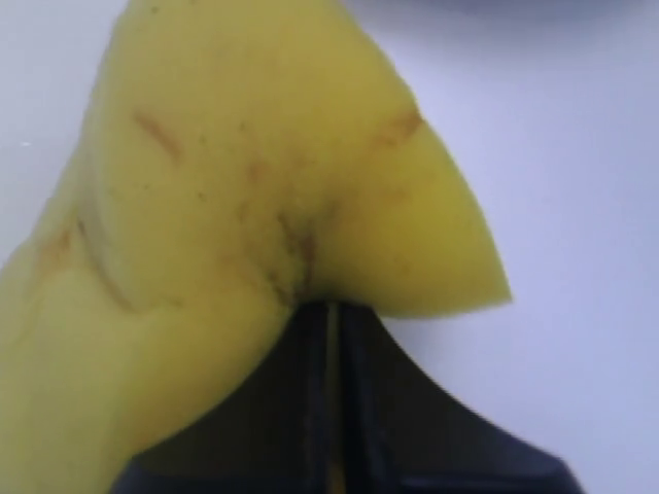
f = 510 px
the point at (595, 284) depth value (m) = 0.159
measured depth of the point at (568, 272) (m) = 0.158
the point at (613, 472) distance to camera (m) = 0.154
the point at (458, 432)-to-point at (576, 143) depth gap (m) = 0.099
